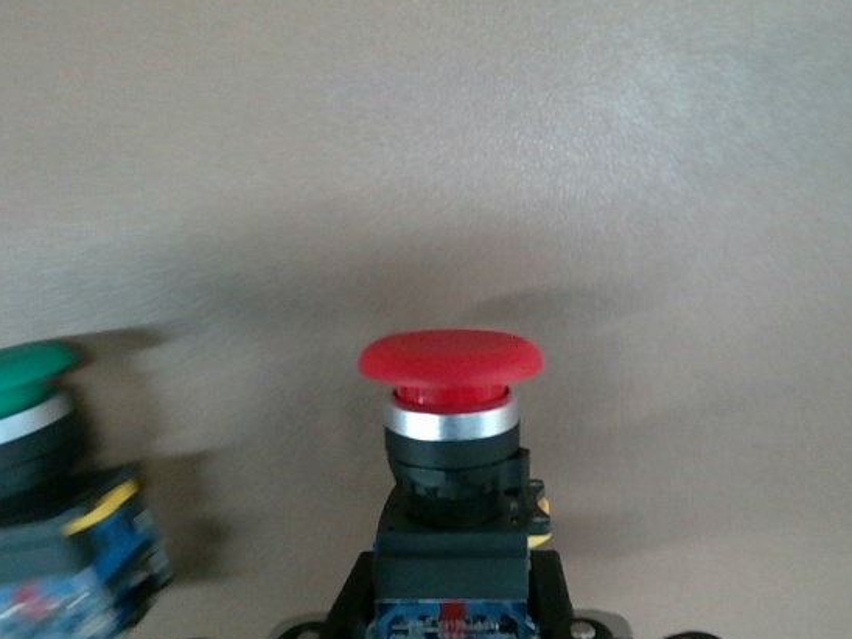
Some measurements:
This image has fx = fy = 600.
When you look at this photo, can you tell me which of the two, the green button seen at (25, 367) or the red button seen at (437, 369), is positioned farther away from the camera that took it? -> The green button.
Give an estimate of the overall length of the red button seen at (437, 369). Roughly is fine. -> 4 cm.
